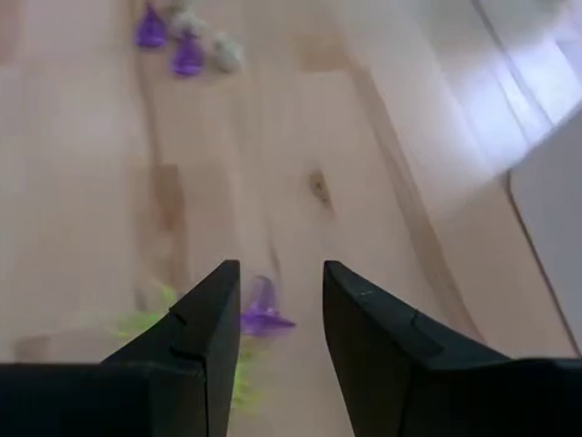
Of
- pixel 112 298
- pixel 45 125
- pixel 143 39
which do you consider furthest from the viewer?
pixel 143 39

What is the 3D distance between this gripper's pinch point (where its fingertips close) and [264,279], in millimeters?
49

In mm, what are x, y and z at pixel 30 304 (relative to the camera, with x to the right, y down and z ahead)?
(-95, 31, 134)

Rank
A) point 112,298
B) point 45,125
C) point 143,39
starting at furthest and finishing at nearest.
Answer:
point 143,39 → point 45,125 → point 112,298

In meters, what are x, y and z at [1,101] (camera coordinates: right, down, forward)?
(-0.130, -0.053, 0.164)

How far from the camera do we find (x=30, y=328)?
0.131 metres

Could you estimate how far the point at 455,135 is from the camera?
211 mm

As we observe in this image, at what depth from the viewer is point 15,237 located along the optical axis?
0.466ft

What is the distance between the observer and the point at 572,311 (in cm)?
17.4

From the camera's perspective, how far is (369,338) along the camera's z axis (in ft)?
0.253

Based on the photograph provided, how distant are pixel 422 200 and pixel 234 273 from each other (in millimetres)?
123

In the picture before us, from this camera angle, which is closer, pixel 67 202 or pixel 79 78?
pixel 67 202

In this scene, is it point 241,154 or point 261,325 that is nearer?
point 261,325

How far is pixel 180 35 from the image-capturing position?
20.1cm

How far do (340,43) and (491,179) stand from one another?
108 millimetres

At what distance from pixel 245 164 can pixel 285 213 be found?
0.029 meters

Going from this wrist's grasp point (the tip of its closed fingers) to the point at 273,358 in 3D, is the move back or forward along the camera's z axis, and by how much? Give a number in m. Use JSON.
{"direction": "forward", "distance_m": 0.036}

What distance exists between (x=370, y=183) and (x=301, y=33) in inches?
3.84

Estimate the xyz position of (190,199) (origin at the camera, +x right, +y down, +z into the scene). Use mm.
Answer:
(-43, -8, 165)

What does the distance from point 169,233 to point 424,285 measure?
0.109 m

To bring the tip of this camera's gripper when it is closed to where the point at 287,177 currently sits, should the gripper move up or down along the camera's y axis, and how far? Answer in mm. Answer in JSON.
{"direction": "up", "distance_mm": 37}

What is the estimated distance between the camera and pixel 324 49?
0.218m

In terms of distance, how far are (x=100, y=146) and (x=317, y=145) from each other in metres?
0.099

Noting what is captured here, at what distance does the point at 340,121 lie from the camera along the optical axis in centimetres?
19.9

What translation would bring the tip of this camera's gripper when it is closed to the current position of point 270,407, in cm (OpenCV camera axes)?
(-0.7, 4.9, 2.9)

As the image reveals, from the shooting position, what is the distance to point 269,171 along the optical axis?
179 mm

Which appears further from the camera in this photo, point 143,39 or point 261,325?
point 143,39
